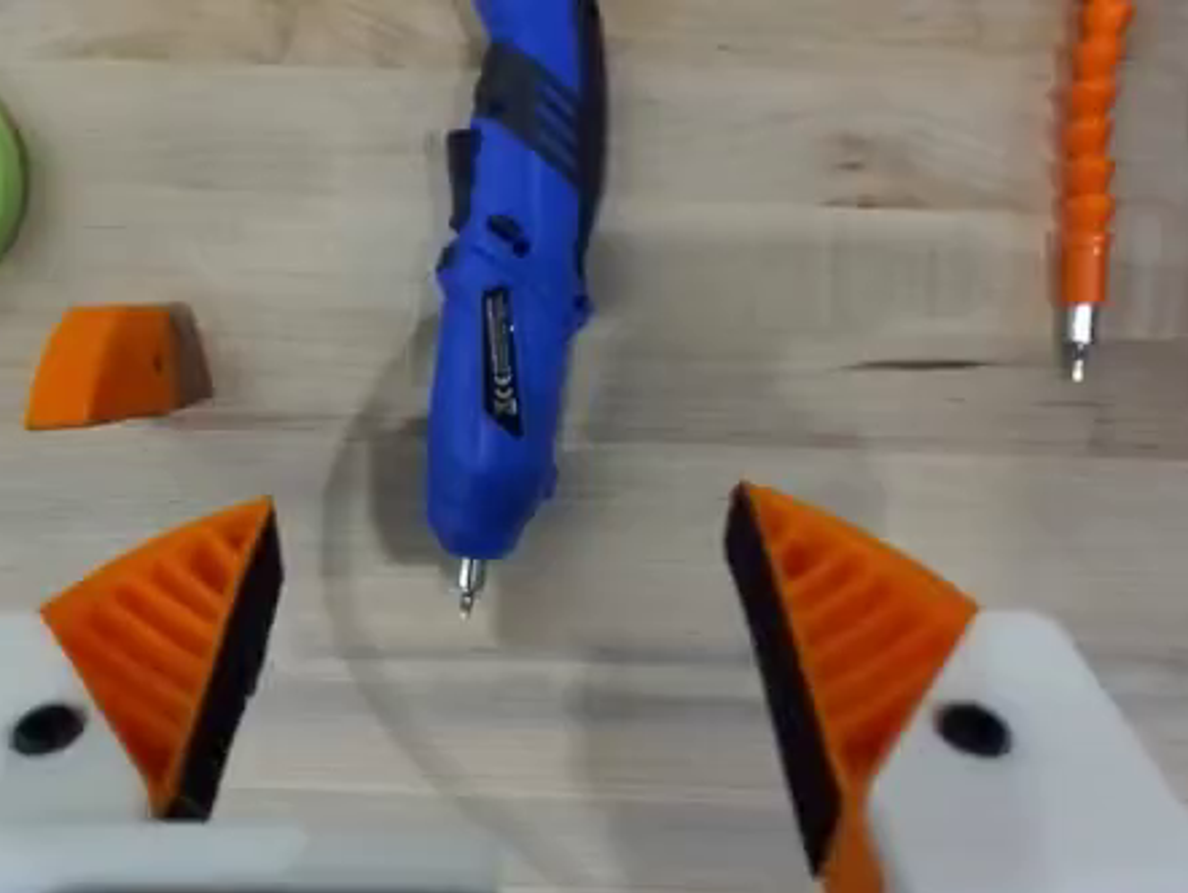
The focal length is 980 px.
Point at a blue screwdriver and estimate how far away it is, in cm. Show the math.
Position in the image: (528, 160)
Endpoints: (444, 303), (589, 313)
Size in pixels = √((589 − 444)² + (313 − 303)²) = 145 px
Real size ≈ 5.2 cm
Depth = focal length × real size ÷ size in pixels = 980 × 5.2 ÷ 145 = 35.1 cm
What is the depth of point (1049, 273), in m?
0.37
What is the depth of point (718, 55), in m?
0.36
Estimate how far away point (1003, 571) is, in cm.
38.6
